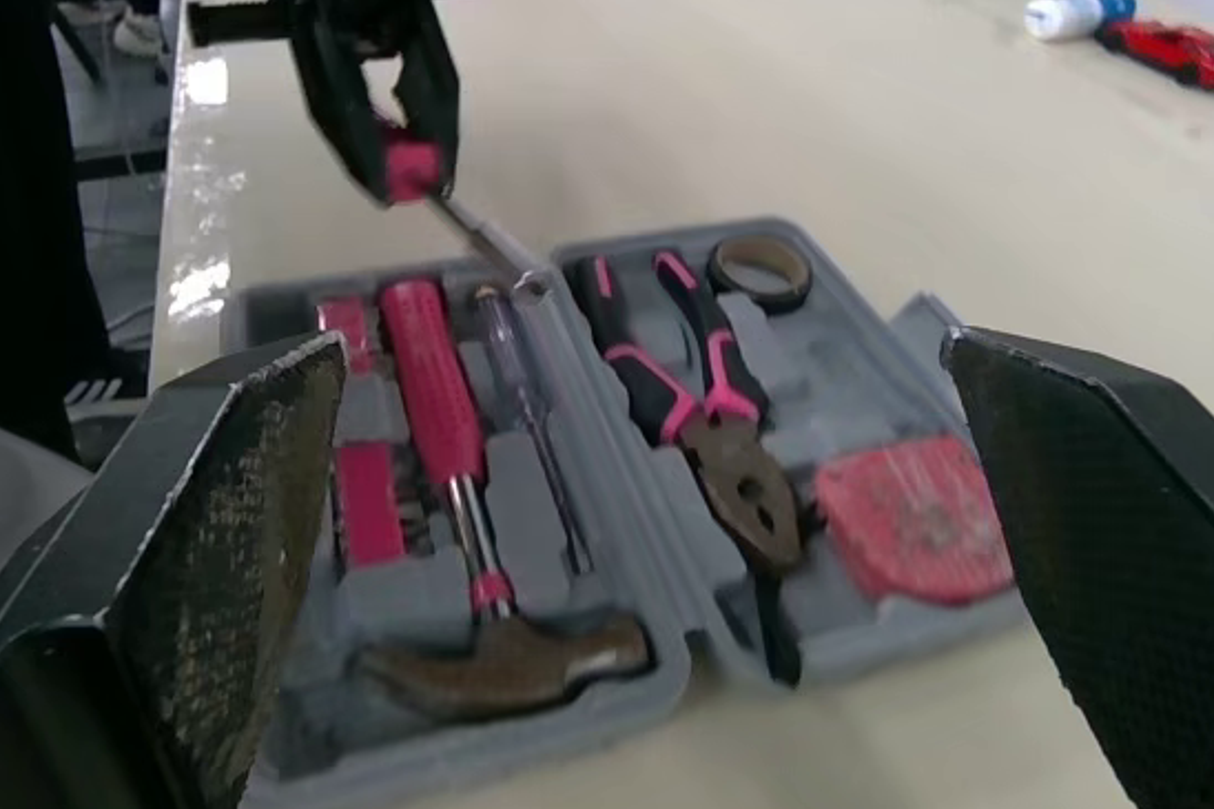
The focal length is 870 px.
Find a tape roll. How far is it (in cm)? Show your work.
Pixel: (763, 267)
Opposite edges: (718, 246), (806, 292)
Size in pixels = √((806 − 718)² + (292 − 246)²) = 99 px
True size ≈ 4.2 cm
Depth = focal length × true size ÷ size in pixels = 870 × 4.2 ÷ 99 = 36.9 cm
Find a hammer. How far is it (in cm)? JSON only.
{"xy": [521, 670], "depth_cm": 22.6}
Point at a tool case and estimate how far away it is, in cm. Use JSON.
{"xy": [856, 382], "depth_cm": 31.6}
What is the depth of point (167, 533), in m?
0.06
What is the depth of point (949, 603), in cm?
24.6
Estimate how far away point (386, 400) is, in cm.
30.3
